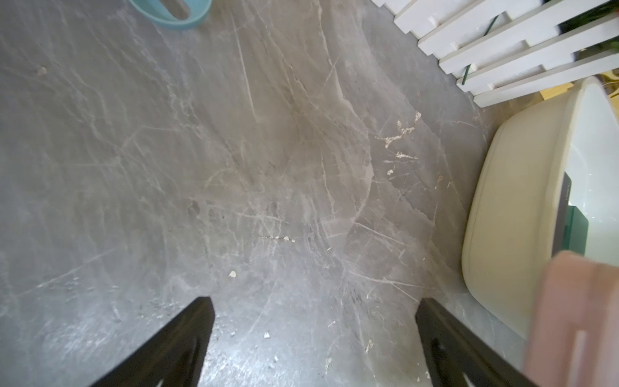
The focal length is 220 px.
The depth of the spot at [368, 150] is 20 cm.
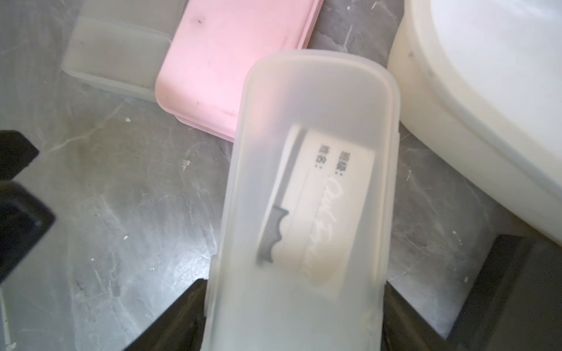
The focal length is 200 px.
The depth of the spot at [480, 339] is 14 cm.
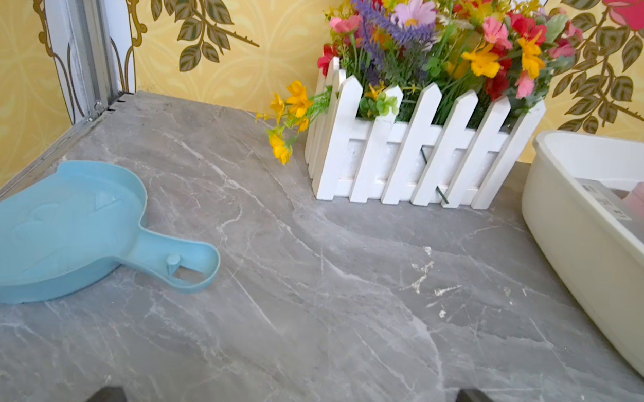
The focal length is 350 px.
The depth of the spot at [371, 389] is 22 cm.
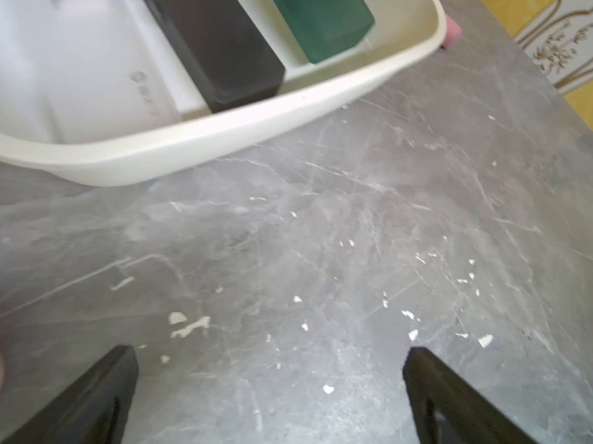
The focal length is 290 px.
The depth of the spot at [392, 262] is 25 cm.
